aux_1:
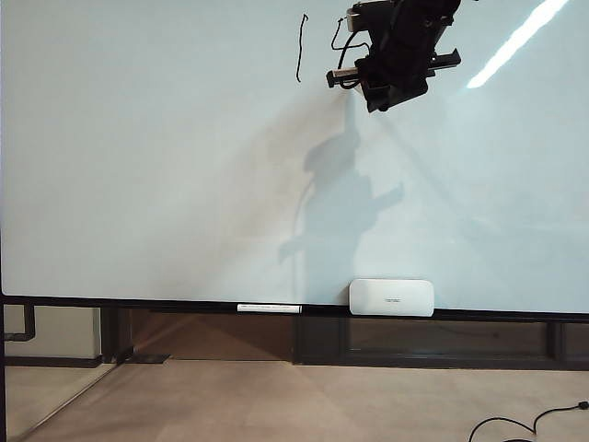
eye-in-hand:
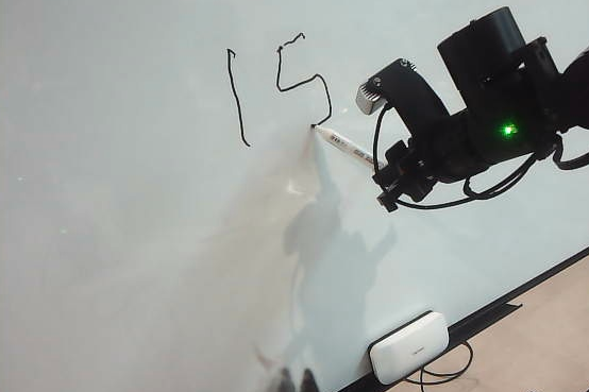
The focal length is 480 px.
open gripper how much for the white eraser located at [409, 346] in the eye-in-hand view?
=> 6.5 cm
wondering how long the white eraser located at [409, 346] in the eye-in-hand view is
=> 12.8 cm
